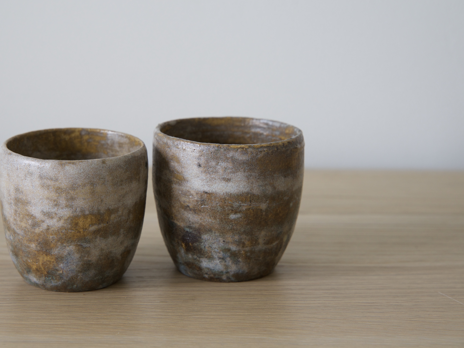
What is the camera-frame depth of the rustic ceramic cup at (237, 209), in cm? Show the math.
Edges: (228, 116), (228, 282)
True size across the view ≈ 9.6 cm
Apparent size = 282 − 116 = 166 px
Focal length ≈ 1160 px
Depth = focal length × true size / apparent size = 1160 × 9.6 / 166 = 67.1 cm
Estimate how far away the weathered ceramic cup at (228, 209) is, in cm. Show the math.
Edges: (228, 116), (228, 281)
True size across the view ≈ 9.6 cm
Apparent size = 281 − 116 = 165 px
Depth = focal length × true size / apparent size = 1160 × 9.6 / 165 = 67.5 cm
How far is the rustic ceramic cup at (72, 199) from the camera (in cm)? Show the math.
Edges: (72, 128), (72, 291)
True size across the view ≈ 9.2 cm
Apparent size = 291 − 128 = 163 px
Depth = focal length × true size / apparent size = 1160 × 9.2 / 163 = 65.5 cm
